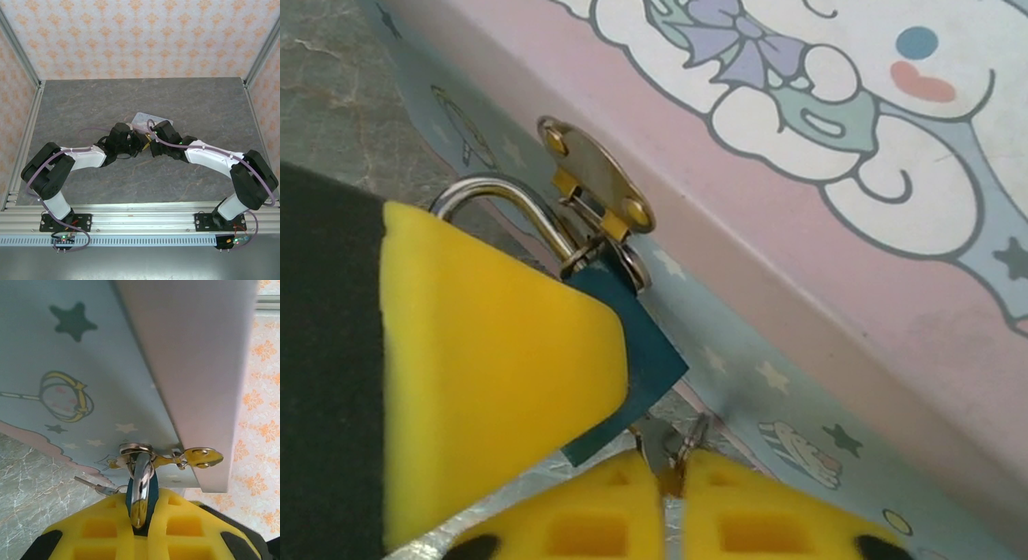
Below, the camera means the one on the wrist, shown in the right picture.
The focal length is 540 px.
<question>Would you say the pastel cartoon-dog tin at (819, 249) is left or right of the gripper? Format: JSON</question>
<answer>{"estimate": "right"}</answer>
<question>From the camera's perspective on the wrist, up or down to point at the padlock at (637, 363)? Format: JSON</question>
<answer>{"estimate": "up"}</answer>
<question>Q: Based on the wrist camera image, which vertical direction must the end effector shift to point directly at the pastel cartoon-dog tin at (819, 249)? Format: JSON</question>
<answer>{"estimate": "up"}</answer>
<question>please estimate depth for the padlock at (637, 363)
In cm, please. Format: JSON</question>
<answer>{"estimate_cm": 8.7}</answer>
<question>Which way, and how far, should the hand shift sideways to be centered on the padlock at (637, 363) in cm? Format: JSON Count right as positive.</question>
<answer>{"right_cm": -0.7}</answer>
